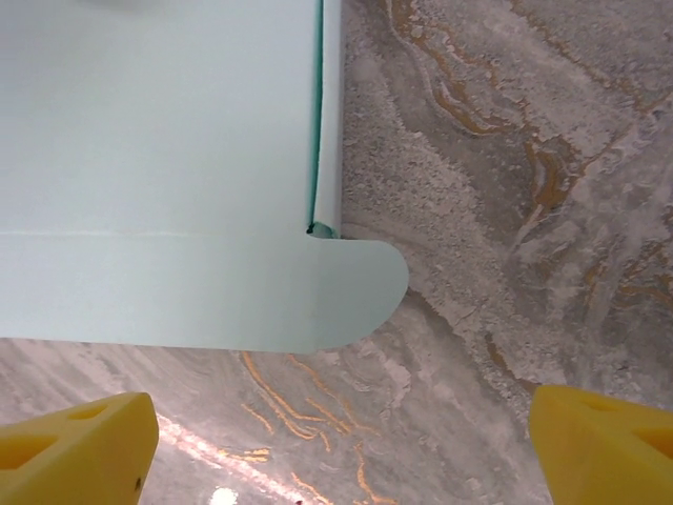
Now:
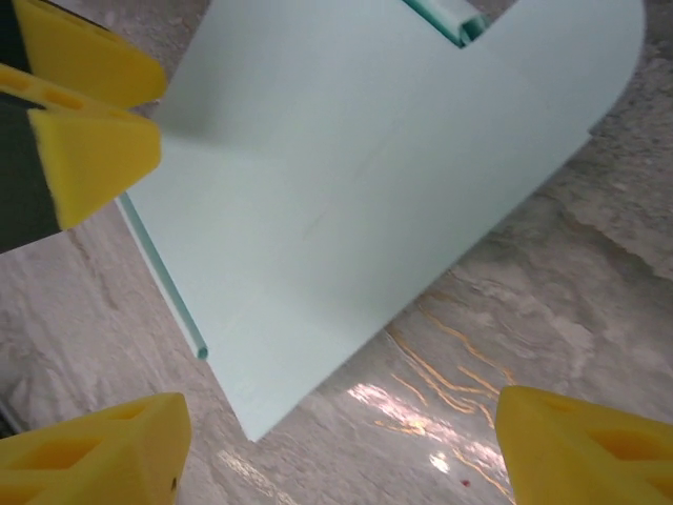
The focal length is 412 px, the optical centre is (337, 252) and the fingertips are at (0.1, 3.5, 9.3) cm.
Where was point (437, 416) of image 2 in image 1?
[281, 443]
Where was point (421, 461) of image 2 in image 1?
[260, 486]
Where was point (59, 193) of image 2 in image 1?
out of view
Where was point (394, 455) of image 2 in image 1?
[234, 483]
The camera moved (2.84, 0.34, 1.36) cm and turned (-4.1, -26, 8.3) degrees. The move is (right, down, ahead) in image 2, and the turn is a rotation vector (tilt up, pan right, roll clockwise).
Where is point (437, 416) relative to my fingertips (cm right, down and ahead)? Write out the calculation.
In image 1: (281, 443)
Lens distortion: small
Without the rotation = (281, 443) rotated by (4.1, 26, -8.3) degrees = (499, 410)
Disparity in x = 499 - 437 = 62 px
Pixels from centre = 499 - 337 = 162 px
Depth = (focal length * move right - pixels from centre * move ahead) / disparity = (412 * 2.84 - 162 * 1.36) / 62 = (1170.08 - 220.32) / 62 = 949.76 / 62 = 15.3 cm
Right of the camera = (x - centre x) * depth / focal length = (437 - 337) * 15.3 / 412 = 3.7 cm
Down from the camera = (y - centre y) * depth / focal length = (416 - 252) * 15.3 / 412 = 6.1 cm
From the fingertips = (right, down, depth) - fingertips = (3.7, 6.1, 15.3) - (0.1, 3.5, 9.3) = (3.6, 2.6, 6.0) cm
Between the fingers? no
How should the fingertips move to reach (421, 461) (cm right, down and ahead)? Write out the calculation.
In image 1: (260, 486)
Lens distortion: small
Without the rotation = (260, 486) rotated by (4.1, 26, -8.3) degrees = (483, 451)
Disparity in x = 483 - 421 = 62 px
Pixels from centre = 483 - 337 = 146 px
Depth = (focal length * move right - pixels from centre * move ahead) / disparity = (412 * 2.84 - 146 * 1.36) / 62 = (1170.08 - 198.56) / 62 = 971.52 / 62 = 15.7 cm
Right of the camera = (x - centre x) * depth / focal length = (421 - 337) * 15.7 / 412 = 3.2 cm
Down from the camera = (y - centre y) * depth / focal length = (461 - 252) * 15.7 / 412 = 8.0 cm
From the fingertips = (right, down, depth) - fingertips = (3.2, 8.0, 15.7) - (0.1, 3.5, 9.3) = (3.1, 4.5, 6.4) cm
Between the fingers? no
